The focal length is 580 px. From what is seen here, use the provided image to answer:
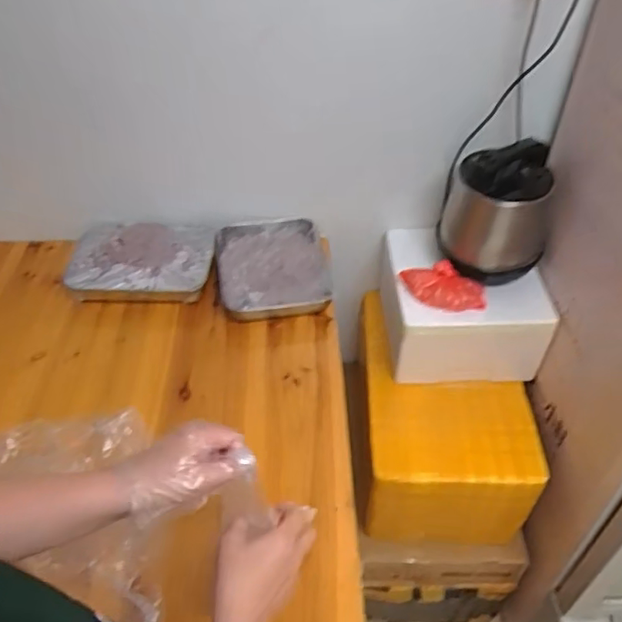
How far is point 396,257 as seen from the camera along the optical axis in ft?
4.081

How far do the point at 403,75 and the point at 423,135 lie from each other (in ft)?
0.407

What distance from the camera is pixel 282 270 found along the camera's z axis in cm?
108.6

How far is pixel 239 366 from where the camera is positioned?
98.5 cm

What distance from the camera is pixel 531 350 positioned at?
1.088m

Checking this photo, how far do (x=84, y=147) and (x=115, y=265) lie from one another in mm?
304

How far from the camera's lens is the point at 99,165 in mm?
1181

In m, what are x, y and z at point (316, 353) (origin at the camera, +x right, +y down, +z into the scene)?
(0.008, 0.072, 0.973)

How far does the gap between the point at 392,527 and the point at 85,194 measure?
908 millimetres

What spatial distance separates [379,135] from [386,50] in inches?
6.59

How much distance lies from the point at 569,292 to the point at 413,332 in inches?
11.34

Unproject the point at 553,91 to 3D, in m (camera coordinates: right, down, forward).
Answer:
(0.420, -0.380, 1.007)

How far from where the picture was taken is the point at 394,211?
122.5 cm

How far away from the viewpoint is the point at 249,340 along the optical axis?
3.331ft

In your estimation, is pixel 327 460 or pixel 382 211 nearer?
pixel 327 460

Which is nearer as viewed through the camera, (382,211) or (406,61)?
(406,61)

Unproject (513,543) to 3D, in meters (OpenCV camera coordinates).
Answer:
(0.394, 0.454, 1.129)

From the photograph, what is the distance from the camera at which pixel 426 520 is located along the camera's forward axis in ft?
3.560

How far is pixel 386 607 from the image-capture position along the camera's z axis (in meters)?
1.335

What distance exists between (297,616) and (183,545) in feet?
0.600

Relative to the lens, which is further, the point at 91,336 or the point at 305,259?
the point at 305,259

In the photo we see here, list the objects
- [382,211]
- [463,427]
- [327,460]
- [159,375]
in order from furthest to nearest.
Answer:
[382,211]
[463,427]
[159,375]
[327,460]

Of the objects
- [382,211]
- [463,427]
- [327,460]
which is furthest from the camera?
[382,211]
